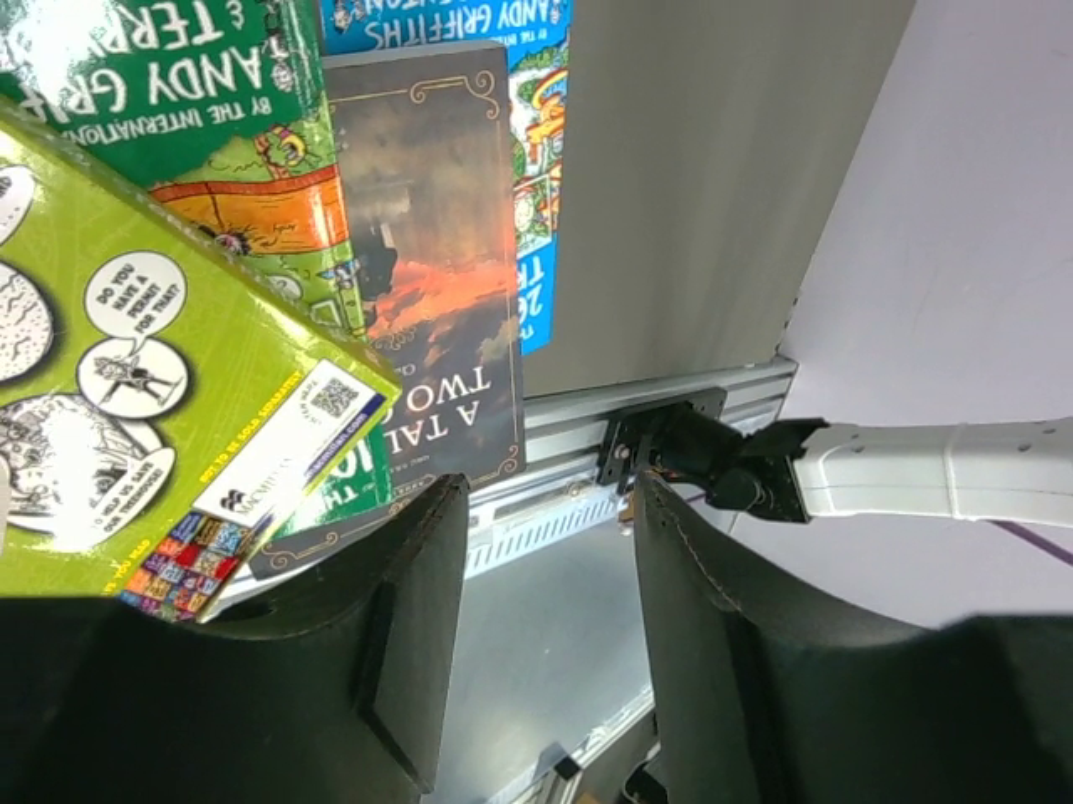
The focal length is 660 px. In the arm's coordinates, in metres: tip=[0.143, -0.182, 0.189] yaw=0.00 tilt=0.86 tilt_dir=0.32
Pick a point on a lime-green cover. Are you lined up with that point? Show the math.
Lime-green cover: at (153, 421)
Where the gripper would land if lowered straight down: (313, 338)
Gap right in the picture ~ -0.048 m
Gap up in the picture ~ -0.014 m
Picture right, in the arm's axes = (cos(yaw), sin(yaw)) = (cos(0.00), sin(0.00)) = (1.000, 0.000)
Picture up, in the arm's axes = (-sin(yaw), cos(yaw)) = (0.000, 1.000)
Move = gap right * picture right + gap up * picture up = -0.048 * (1.000, 0.000) + (-0.014) * (0.000, 1.000) = (-0.048, -0.014) m
Goal = tip + move = (0.143, -0.182) + (-0.048, -0.014) = (0.095, -0.196) m
Length of the move = sqrt((-0.048)**2 + (-0.014)**2) = 0.050 m
Lined up (within 0.02 m)? 0.050 >= 0.02, so no
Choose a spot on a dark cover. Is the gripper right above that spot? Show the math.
Dark cover: at (428, 285)
Where the gripper would land if lowered straight down: (313, 338)
Gap right in the picture ~ 0.068 m
Gap up in the picture ~ -0.016 m (measured parallel to the ground, though from here the point appears above the landing spot)
Picture right, in the arm's axes = (cos(yaw), sin(yaw)) = (cos(0.00), sin(0.00)) = (1.000, 0.000)
Picture up, in the arm's axes = (-sin(yaw), cos(yaw)) = (0.000, 1.000)
Move = gap right * picture right + gap up * picture up = 0.068 * (1.000, 0.000) + (-0.016) * (0.000, 1.000) = (0.068, -0.016) m
Goal = tip + move = (0.143, -0.182) + (0.068, -0.016) = (0.211, -0.198) m
Length of the move = sqrt(0.068**2 + (-0.016)**2) = 0.070 m
Lined up (within 0.02 m)? 0.070 >= 0.02, so no
